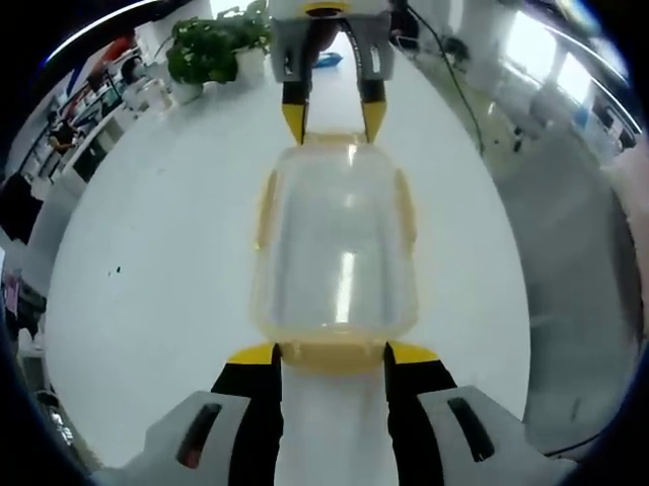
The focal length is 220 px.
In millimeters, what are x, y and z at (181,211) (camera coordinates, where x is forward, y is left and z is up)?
(256, 218, 47)

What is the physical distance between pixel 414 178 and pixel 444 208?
5.7 centimetres

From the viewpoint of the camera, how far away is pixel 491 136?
1.588m

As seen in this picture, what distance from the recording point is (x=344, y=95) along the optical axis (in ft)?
1.259

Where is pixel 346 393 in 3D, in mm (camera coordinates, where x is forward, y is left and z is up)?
(157, -13, -133)

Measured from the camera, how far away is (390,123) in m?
0.328

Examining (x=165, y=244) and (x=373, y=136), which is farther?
(x=165, y=244)

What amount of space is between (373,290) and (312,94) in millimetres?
427

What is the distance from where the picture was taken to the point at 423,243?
0.726 ft

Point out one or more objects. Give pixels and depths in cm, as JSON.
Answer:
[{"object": "white table", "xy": [152, 293], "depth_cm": 20.0}, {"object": "lidded container", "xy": [335, 243], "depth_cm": 21.6}]

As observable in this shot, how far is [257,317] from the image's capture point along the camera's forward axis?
19.1cm

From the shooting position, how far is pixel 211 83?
21.28 inches

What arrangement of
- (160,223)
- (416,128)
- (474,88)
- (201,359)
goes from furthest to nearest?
(474,88), (416,128), (160,223), (201,359)

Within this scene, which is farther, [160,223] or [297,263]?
[160,223]

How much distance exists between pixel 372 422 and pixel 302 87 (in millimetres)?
307

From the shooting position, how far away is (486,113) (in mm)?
1807

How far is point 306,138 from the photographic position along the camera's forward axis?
0.202 meters

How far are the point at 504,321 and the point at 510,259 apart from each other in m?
0.083
